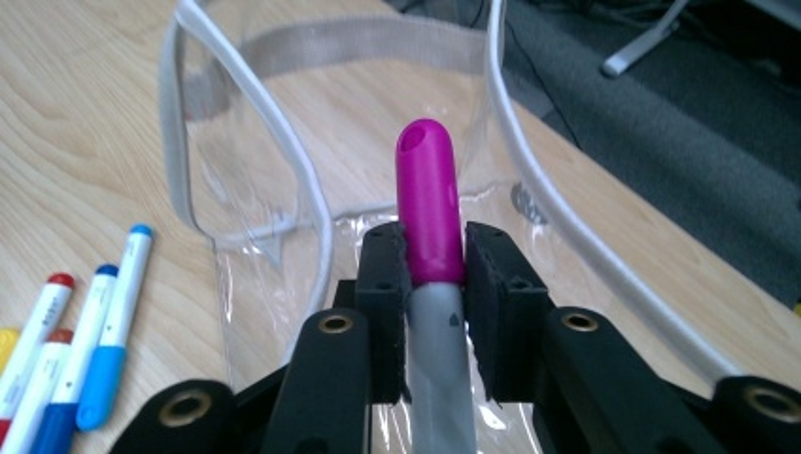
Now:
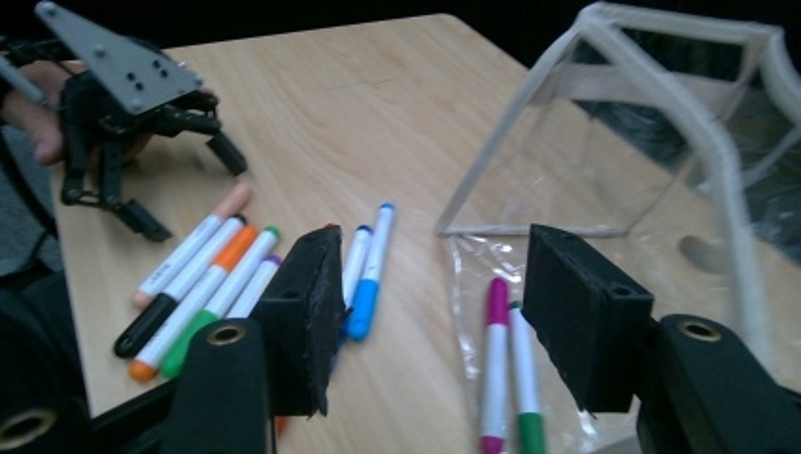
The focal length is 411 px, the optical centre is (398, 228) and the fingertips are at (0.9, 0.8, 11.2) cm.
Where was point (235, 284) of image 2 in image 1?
out of view
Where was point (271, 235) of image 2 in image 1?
out of view
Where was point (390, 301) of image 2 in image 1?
[147, 357]
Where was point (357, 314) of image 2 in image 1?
[87, 400]
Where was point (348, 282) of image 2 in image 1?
[79, 356]
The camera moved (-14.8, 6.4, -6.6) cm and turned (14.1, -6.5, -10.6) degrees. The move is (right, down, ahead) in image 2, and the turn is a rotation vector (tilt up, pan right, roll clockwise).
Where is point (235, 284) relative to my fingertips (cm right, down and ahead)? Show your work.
Match in image 1: out of view, so can't triangulate
Depth by eye ≈ 30.1 cm
Right of the camera = (x − centre x) × depth / focal length = (235 − 398) × 30.1 / 411 = -11.9 cm
Down from the camera = (y − centre y) × depth / focal length = (284 − 228) × 30.1 / 411 = 4.1 cm
From the fingertips = (right, down, depth) − fingertips = (-11.9, 4.1, 30.1) − (0.9, 0.8, 11.2) = (-12.8, 3.3, 18.9) cm
Between the fingers? no
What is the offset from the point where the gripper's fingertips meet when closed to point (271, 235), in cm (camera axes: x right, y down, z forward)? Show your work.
Match in image 1: out of view, so can't triangulate
Depth by eye ≈ 33.4 cm
Right of the camera = (x − centre x) × depth / focal length = (271 − 398) × 33.4 / 411 = -10.3 cm
Down from the camera = (y − centre y) × depth / focal length = (235 − 228) × 33.4 / 411 = 0.6 cm
From the fingertips = (right, down, depth) − fingertips = (-10.3, 0.6, 33.4) − (0.9, 0.8, 11.2) = (-11.2, -0.2, 22.2) cm
Between the fingers? no
